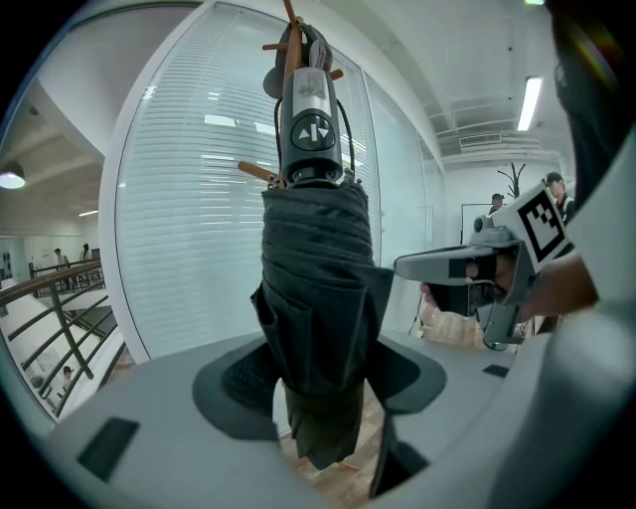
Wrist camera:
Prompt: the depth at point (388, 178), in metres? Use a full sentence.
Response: Point (388, 178) has a depth from the camera of 0.865 m.

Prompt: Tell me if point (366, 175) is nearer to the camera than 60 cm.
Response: no

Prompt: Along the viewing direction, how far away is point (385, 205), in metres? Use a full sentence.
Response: The estimated depth of point (385, 205) from the camera is 0.848 m.

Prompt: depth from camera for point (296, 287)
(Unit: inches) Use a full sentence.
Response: The distance from the camera to point (296, 287) is 2.6 in.

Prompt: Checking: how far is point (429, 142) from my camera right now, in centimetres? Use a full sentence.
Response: Point (429, 142) sits 163.4 cm from the camera.

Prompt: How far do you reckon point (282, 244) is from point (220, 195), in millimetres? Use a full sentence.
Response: The distance separating point (282, 244) and point (220, 195) is roughly 411 mm.

